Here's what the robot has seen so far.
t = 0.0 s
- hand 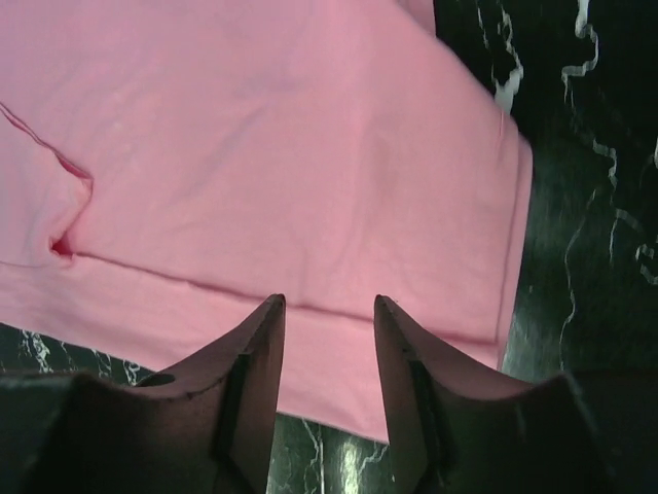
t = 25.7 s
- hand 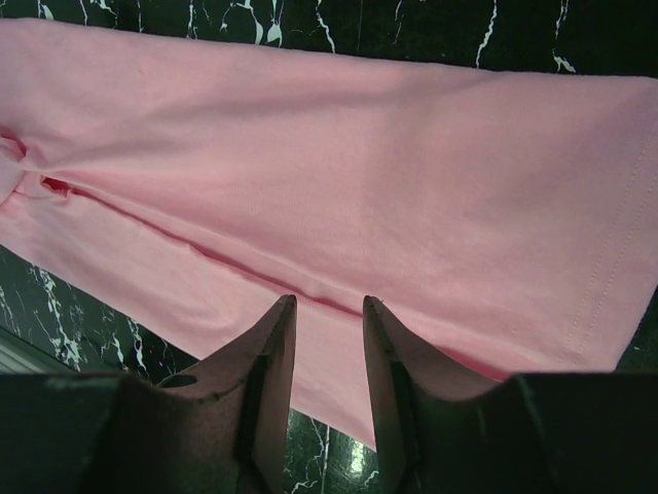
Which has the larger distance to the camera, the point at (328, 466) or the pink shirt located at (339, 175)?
the point at (328, 466)
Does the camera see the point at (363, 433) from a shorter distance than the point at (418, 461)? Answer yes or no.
no
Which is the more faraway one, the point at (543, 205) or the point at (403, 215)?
the point at (403, 215)
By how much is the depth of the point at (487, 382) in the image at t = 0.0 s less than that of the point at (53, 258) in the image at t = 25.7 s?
31.9cm
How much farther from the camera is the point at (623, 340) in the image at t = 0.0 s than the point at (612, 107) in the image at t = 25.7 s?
8.9cm
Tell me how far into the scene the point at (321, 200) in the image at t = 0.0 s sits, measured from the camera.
29.0cm
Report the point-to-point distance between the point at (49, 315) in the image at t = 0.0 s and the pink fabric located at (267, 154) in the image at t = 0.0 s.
32.5cm
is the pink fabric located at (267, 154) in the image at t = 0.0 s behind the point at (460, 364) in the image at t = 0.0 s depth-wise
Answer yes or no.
yes
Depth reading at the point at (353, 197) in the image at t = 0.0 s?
28.1cm
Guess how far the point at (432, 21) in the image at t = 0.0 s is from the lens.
23.9cm
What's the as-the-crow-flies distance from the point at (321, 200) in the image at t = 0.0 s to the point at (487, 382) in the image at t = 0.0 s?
23.0cm
